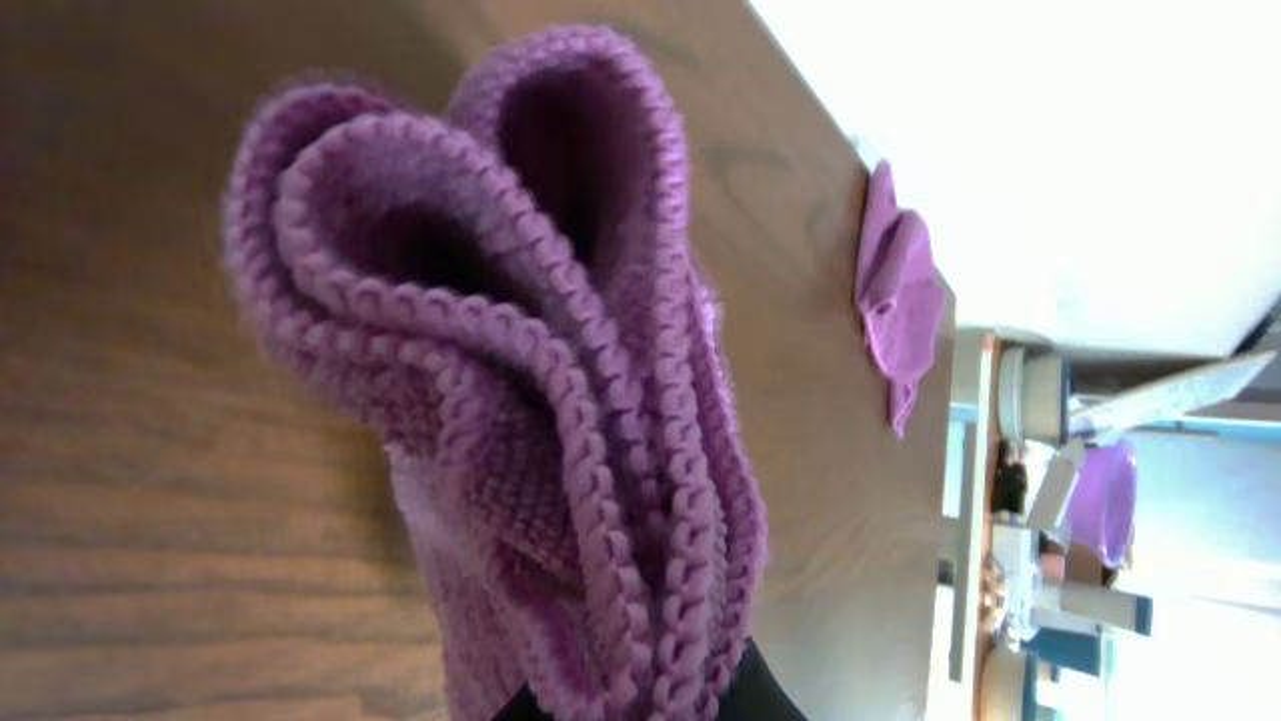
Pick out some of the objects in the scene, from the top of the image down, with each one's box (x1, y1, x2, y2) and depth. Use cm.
1. purple cloth napkin: [855, 162, 945, 439]; 59.2 cm
2. purple plastic container: [1067, 439, 1137, 569]; 153.1 cm

